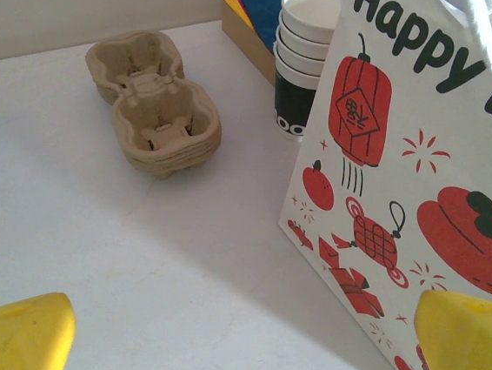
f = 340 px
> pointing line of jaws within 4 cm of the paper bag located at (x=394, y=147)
no
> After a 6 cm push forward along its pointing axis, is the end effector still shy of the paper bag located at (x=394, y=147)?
yes
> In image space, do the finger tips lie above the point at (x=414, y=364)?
yes
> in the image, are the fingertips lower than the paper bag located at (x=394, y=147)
yes
